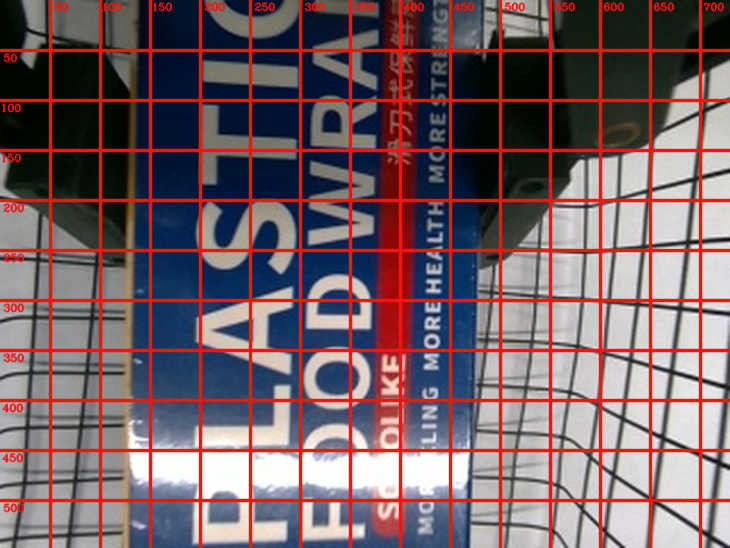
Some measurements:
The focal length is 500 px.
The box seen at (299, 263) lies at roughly seven centimetres from the camera.
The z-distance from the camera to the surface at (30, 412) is twelve centimetres.
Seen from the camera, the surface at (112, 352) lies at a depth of twelve centimetres.
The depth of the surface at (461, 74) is seven centimetres.
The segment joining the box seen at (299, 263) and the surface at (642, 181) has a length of thirteen centimetres.
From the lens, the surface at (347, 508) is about six centimetres away.
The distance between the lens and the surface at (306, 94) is seven centimetres.
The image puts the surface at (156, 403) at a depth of six centimetres.
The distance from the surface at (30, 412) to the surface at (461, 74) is thirteen centimetres.
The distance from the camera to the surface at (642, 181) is sixteen centimetres.
